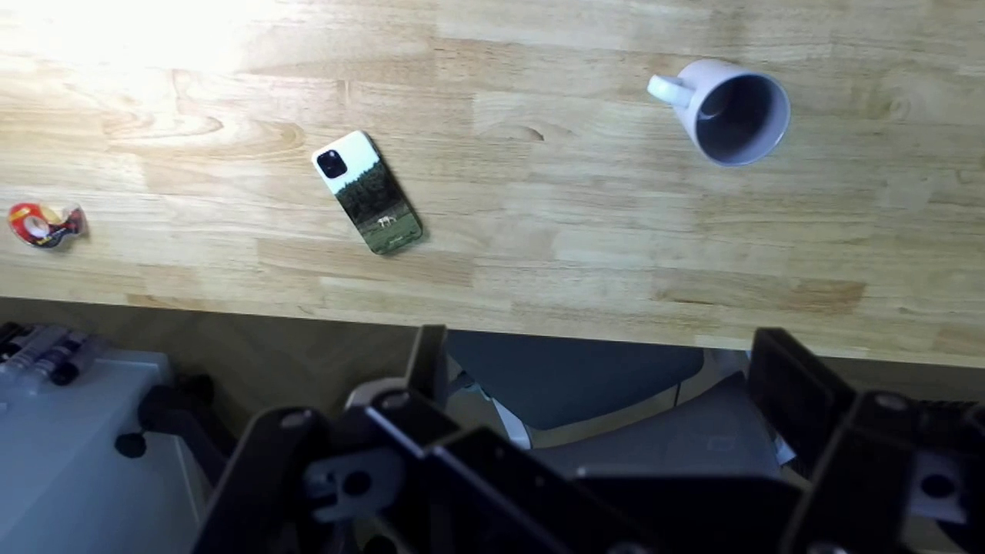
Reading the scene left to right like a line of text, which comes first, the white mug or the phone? The phone.
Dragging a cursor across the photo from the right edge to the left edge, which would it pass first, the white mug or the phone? The white mug.
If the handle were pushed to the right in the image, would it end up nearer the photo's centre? No.
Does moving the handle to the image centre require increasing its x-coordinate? No.
